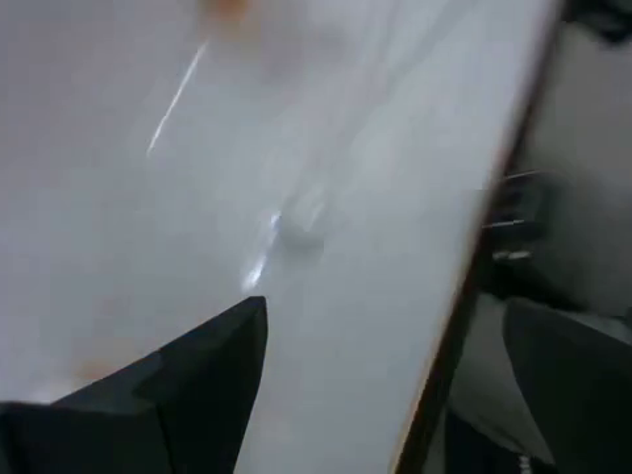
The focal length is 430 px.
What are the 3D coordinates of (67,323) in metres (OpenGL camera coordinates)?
(-0.153, -0.054, -0.274)

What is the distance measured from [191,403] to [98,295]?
24.3cm

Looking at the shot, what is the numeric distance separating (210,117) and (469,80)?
214mm

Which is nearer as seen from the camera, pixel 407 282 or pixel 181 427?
pixel 181 427

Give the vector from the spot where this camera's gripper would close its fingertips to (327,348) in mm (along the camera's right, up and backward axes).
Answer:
(-10, -61, -201)

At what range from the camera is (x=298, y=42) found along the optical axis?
0.32m

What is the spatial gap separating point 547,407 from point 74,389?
279 mm

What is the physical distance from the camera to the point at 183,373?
68mm

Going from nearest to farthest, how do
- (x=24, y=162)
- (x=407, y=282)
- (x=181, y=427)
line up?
(x=181, y=427) < (x=24, y=162) < (x=407, y=282)

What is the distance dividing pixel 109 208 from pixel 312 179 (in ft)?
0.45

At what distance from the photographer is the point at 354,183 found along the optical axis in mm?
322

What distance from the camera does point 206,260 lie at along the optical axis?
0.29m

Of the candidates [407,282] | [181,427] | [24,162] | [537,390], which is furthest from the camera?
[407,282]

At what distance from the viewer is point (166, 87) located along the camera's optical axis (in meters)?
0.30

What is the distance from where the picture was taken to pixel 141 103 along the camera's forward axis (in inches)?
11.54

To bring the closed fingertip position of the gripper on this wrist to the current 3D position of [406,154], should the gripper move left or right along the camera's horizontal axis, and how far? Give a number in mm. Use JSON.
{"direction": "right", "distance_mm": 53}

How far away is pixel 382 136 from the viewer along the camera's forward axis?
1.081 ft

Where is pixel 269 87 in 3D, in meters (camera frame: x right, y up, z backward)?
(-0.033, 0.108, -0.313)

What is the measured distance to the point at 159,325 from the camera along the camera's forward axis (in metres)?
0.29

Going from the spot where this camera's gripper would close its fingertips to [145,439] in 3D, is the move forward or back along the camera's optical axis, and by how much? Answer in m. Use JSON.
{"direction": "back", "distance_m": 0.053}

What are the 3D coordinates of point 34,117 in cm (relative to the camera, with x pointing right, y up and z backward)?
(-17.5, 7.4, -27.9)

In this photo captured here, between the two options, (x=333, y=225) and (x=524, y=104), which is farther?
(x=524, y=104)

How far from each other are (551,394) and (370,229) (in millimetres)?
244

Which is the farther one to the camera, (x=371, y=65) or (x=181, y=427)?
(x=371, y=65)

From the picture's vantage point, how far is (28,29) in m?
0.28

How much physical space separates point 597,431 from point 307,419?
0.845 feet

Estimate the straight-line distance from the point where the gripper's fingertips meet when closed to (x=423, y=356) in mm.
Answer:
237
